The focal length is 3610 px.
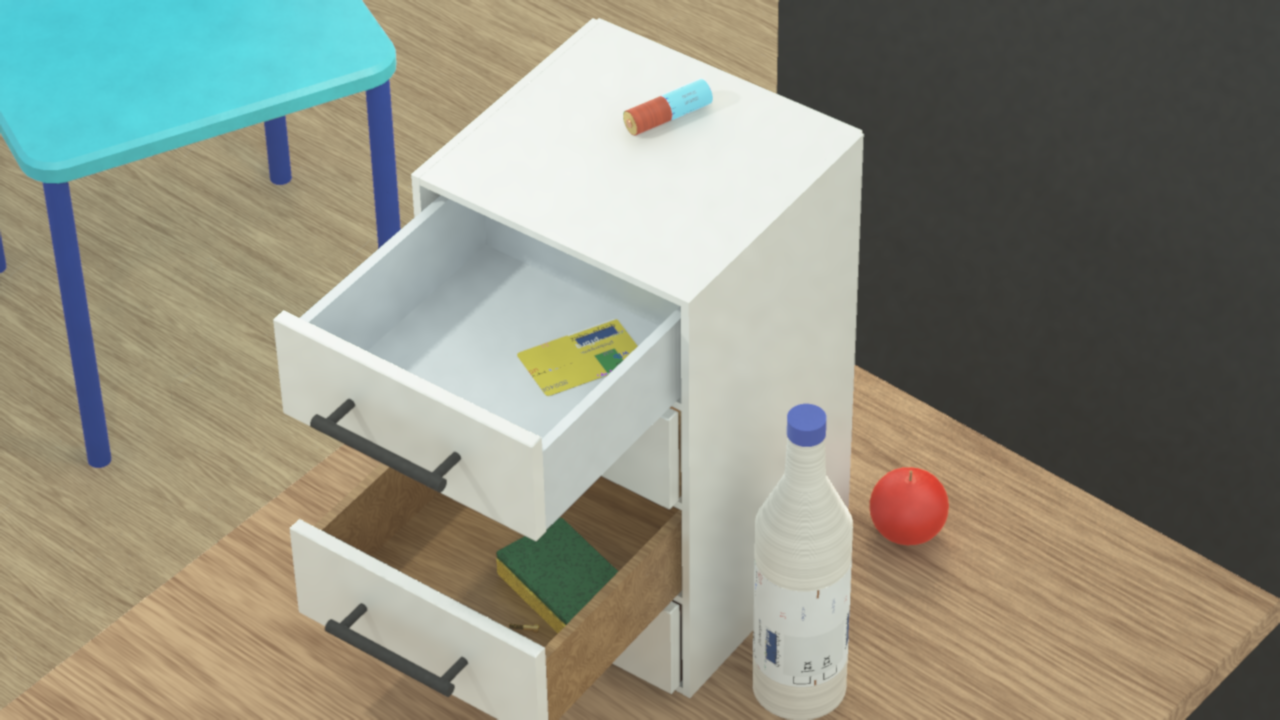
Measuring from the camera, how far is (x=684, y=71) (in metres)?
2.82

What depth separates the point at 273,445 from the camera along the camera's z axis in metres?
4.22

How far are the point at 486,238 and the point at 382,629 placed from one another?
317 mm

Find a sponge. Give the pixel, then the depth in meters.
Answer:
(555, 572), 2.826 meters

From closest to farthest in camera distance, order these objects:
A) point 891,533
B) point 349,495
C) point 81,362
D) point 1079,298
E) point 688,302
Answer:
point 688,302 < point 349,495 < point 891,533 < point 1079,298 < point 81,362

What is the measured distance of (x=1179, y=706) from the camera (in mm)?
2907

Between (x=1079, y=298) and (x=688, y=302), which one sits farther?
(x=1079, y=298)

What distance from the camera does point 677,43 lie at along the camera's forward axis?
4.78 m

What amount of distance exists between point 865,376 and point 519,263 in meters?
0.49

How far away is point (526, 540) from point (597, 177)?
31.2 centimetres

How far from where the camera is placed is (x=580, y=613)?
8.941ft

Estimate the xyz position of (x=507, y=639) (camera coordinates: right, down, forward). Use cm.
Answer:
(-9.9, 20.8, 268.2)

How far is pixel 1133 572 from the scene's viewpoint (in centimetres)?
301.4

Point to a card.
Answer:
(578, 357)

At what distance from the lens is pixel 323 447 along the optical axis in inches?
166.21

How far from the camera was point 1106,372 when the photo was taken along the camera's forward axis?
11.081ft

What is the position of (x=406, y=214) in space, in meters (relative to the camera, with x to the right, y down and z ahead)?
(-0.293, -0.183, 4.527)

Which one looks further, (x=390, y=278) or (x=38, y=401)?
(x=38, y=401)

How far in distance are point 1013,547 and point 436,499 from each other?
0.49 m
